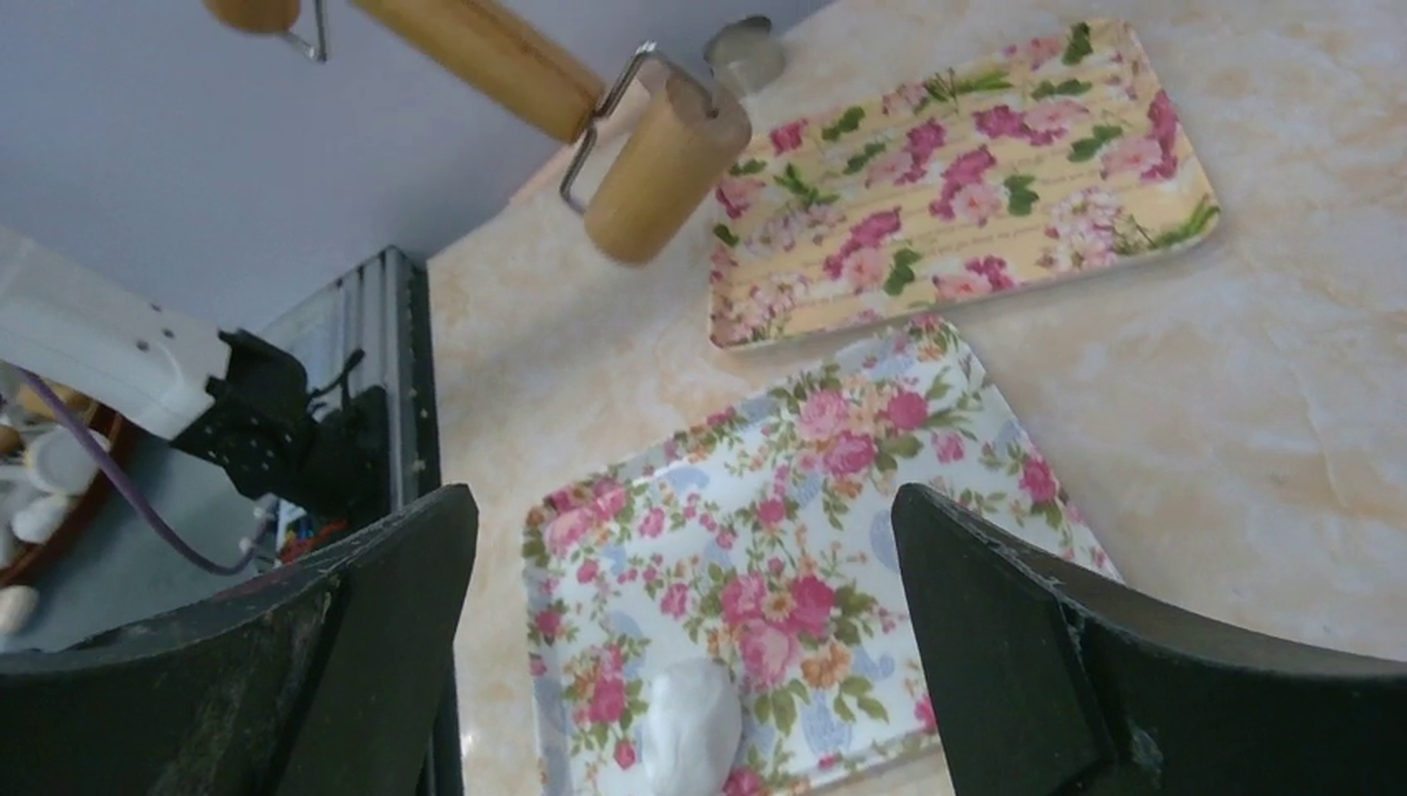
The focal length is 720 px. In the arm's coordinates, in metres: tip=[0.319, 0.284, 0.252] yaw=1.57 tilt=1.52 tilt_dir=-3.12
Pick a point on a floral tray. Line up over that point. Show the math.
Floral tray: at (979, 186)
Where the gripper would land: (895, 734)
Error right in the picture ~ 0.110 m
Error up in the picture ~ 0.317 m
Picture right, in the arm's axes = (cos(yaw), sin(yaw)) = (cos(1.57), sin(1.57)) = (0.001, 1.000)
Picture up, in the arm's axes = (-sin(yaw), cos(yaw)) = (-1.000, 0.001)
Move = error right * picture right + error up * picture up = 0.110 * (0.001, 1.000) + 0.317 * (-1.000, 0.001) = (-0.317, 0.110) m
Target = tip + move = (0.319, 0.284) + (-0.317, 0.110) = (0.002, 0.394) m
Length of the move = sqrt((-0.317)**2 + 0.110**2) = 0.336 m
Lined up before the move (within 0.02 m)? 0.336 >= 0.02, so no
